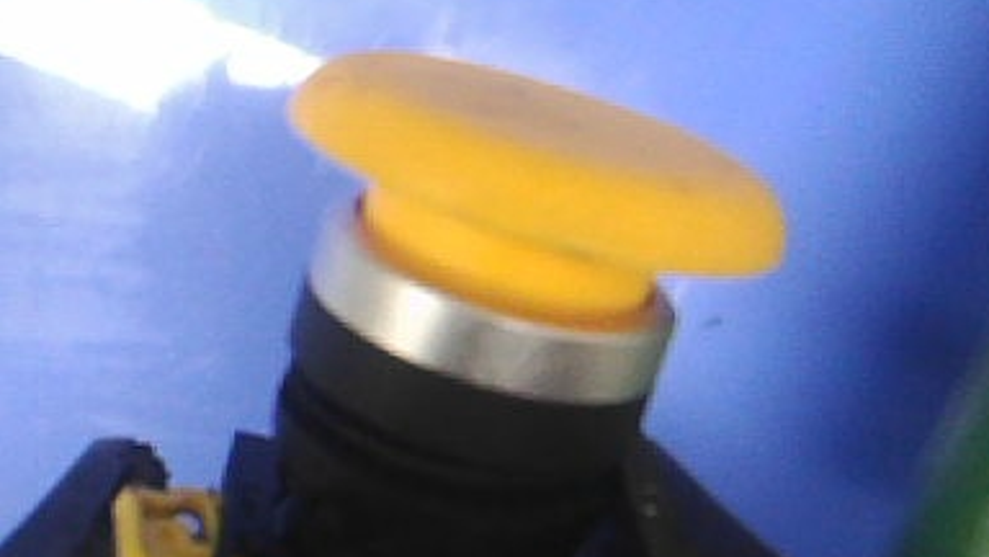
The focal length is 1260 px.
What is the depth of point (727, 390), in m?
0.20
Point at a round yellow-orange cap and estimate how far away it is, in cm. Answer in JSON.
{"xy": [531, 199], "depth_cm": 9.8}
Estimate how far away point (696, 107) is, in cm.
19.5
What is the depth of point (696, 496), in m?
0.10
